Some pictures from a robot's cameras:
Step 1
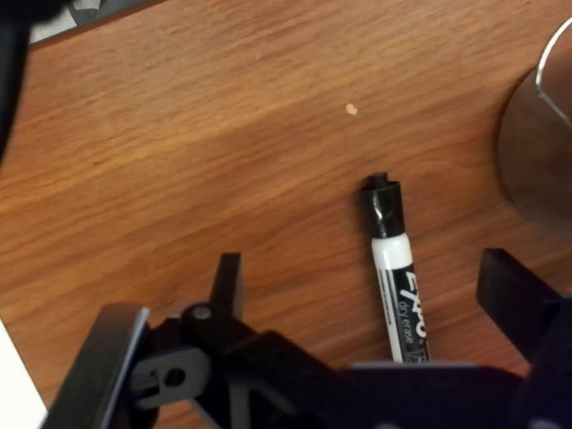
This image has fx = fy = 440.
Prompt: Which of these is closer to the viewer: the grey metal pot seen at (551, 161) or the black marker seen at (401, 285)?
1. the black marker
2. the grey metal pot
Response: 2

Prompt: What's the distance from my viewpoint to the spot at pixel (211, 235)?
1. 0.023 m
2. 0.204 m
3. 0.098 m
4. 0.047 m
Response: 2

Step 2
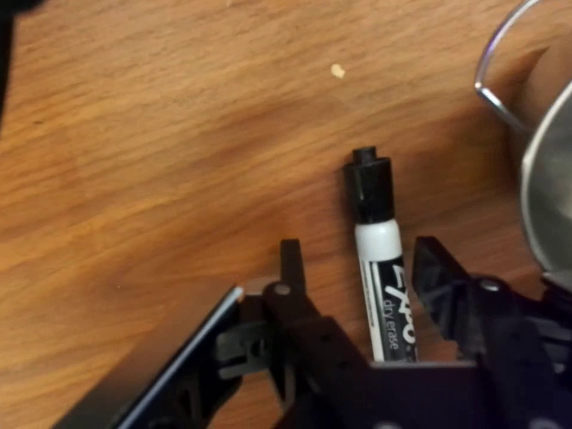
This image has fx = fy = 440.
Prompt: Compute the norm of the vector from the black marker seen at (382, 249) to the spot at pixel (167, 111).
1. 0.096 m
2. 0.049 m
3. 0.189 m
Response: 1

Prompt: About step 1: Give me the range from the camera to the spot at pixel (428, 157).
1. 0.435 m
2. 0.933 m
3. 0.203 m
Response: 3

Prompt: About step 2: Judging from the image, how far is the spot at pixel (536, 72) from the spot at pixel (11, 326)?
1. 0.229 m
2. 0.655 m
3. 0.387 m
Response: 1

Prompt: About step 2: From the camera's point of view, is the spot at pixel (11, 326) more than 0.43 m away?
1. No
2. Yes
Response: 1

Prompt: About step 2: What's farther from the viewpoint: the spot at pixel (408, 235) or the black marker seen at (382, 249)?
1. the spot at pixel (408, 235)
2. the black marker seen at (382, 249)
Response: 1

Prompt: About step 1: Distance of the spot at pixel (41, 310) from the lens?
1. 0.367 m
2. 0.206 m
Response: 2

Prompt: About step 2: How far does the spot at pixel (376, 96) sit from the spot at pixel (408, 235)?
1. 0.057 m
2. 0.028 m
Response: 1

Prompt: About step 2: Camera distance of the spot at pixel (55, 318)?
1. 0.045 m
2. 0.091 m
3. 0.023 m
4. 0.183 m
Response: 4

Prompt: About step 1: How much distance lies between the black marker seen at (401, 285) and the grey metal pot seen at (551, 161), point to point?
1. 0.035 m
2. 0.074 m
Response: 2

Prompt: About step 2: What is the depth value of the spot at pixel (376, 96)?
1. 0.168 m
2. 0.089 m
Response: 1

